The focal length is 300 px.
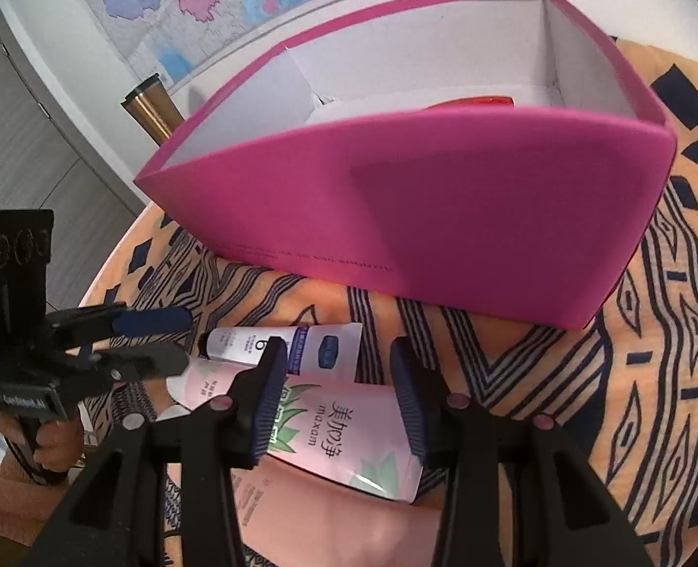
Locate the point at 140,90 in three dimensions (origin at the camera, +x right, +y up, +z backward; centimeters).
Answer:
(-34.5, 31.8, -33.0)

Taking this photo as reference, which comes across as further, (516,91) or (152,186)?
(516,91)

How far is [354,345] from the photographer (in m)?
0.148

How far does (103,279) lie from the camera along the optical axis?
36.8 centimetres

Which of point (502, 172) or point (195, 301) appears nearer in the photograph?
point (502, 172)

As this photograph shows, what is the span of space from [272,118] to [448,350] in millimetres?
288

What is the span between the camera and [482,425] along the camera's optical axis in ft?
0.217

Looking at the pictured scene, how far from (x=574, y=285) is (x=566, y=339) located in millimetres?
37

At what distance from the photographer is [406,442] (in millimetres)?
106

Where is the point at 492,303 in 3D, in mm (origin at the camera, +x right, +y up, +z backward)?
(62, -9, -120)

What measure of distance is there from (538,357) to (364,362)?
83mm

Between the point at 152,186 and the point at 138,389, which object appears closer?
the point at 152,186

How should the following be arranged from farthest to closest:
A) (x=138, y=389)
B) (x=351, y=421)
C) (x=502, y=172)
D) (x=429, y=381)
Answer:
(x=138, y=389)
(x=351, y=421)
(x=429, y=381)
(x=502, y=172)

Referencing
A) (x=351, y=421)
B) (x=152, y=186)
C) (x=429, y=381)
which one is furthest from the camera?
(x=152, y=186)

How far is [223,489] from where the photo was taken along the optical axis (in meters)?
0.049

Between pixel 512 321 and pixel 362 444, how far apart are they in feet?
0.279

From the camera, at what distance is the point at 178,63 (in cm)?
40.4

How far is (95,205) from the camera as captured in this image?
977 millimetres

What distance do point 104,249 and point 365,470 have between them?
151.4 centimetres

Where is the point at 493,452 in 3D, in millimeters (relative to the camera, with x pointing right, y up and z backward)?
(34, -40, -57)

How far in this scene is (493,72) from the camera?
20.6 centimetres

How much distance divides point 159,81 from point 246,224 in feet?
1.501

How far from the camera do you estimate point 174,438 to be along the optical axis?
0.209 ft
